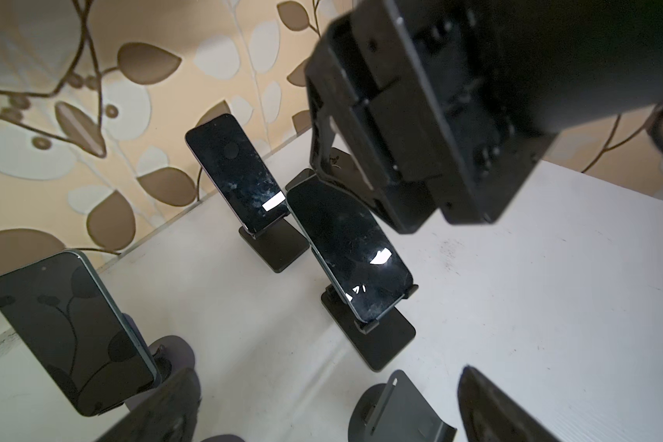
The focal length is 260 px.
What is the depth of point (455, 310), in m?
0.337
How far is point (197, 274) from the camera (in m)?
0.409
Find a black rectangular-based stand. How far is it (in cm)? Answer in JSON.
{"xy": [279, 244], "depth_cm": 42.0}
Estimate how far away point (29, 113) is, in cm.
32.0
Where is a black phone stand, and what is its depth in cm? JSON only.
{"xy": [396, 427], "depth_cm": 20.0}
